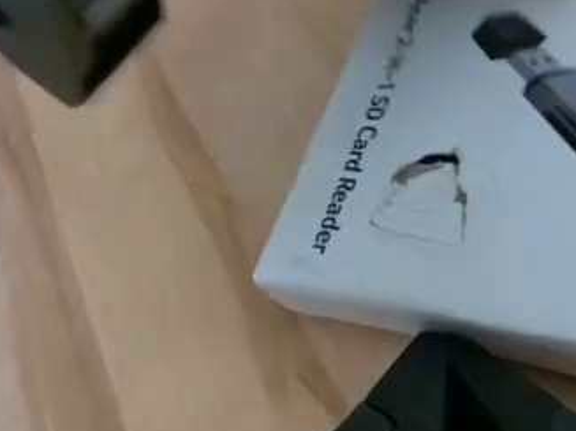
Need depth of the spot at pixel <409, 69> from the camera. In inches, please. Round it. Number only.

5

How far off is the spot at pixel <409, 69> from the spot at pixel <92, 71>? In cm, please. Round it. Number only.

6

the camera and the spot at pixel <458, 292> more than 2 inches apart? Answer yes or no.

Yes

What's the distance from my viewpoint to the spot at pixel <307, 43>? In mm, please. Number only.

178

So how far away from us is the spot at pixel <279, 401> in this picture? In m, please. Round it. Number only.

0.12

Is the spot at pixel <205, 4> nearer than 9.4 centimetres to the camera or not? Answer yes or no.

No

